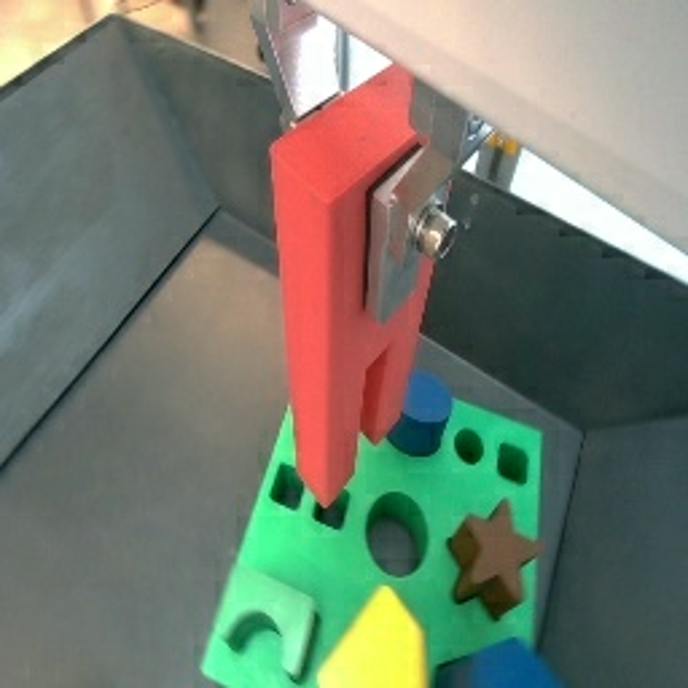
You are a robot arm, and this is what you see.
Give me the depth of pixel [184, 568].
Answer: 38.1 centimetres
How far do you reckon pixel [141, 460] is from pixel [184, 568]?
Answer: 9.8 centimetres
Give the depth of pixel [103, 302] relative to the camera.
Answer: 48.2 centimetres
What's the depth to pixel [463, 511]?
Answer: 35.5 centimetres
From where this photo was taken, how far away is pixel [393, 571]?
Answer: 37.8 centimetres
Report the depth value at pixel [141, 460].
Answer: 42.4 centimetres
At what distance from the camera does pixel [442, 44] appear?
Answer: 7.5 centimetres
